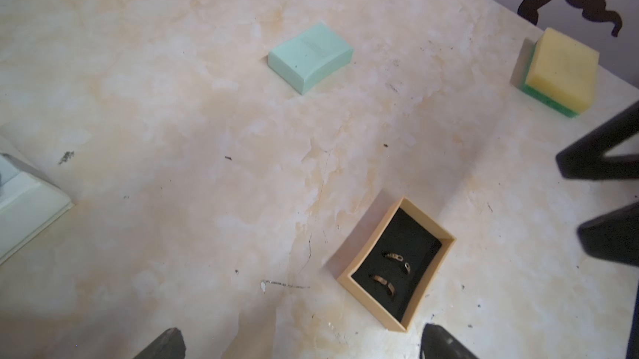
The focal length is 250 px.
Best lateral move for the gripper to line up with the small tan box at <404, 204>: right.
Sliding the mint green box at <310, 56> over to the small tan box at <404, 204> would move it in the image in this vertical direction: down.
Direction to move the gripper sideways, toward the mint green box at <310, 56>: right.
